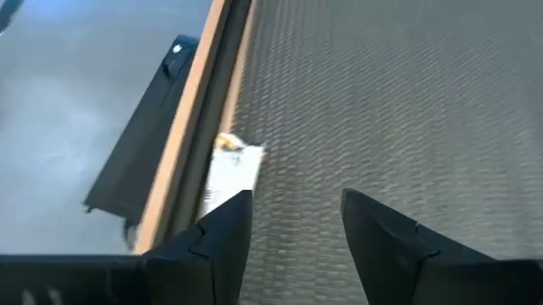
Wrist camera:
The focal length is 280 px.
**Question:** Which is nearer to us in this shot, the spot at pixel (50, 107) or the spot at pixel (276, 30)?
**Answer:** spot at pixel (276, 30)

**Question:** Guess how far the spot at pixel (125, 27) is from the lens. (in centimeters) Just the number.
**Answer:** 127.2

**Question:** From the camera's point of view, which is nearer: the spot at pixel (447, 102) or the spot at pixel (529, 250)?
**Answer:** spot at pixel (529, 250)

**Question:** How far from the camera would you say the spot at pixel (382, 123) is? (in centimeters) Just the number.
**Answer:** 23.6

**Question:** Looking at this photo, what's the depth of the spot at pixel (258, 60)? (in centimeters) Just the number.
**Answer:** 25.5

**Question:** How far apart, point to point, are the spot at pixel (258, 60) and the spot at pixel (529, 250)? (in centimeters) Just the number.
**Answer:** 26.5

